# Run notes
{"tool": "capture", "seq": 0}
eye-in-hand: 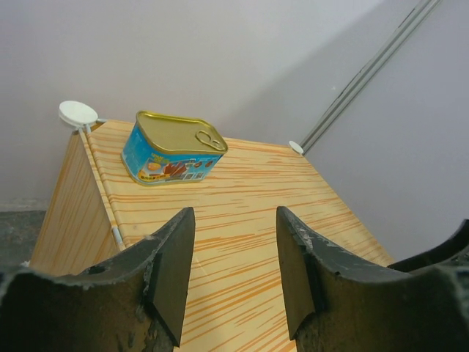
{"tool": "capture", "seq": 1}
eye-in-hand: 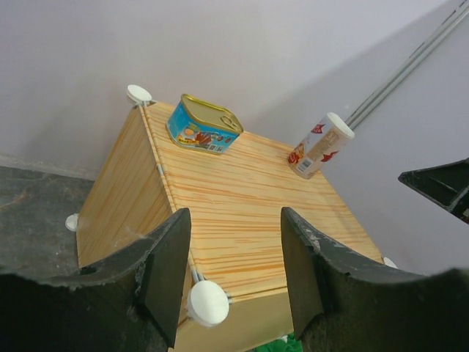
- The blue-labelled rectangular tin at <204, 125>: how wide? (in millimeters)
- roughly 95 millimetres
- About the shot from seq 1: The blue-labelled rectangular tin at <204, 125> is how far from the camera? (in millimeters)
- 363 millimetres from the camera.
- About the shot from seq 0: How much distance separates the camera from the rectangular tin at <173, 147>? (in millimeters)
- 256 millimetres or so.
